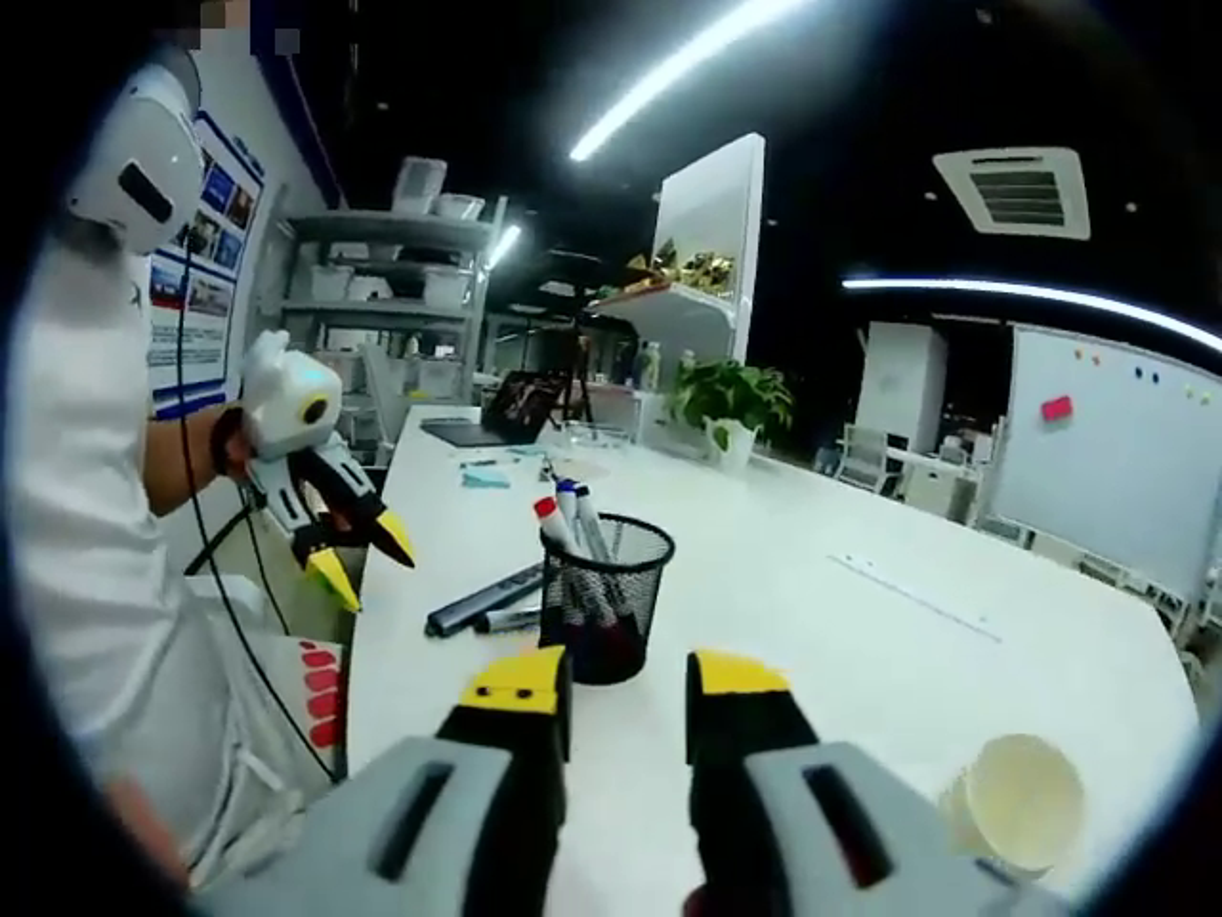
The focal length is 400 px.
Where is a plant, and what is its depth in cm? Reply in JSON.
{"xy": [722, 390], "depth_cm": 104.8}
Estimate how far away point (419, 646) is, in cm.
23.9
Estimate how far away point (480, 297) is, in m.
2.147
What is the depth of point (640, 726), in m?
0.207
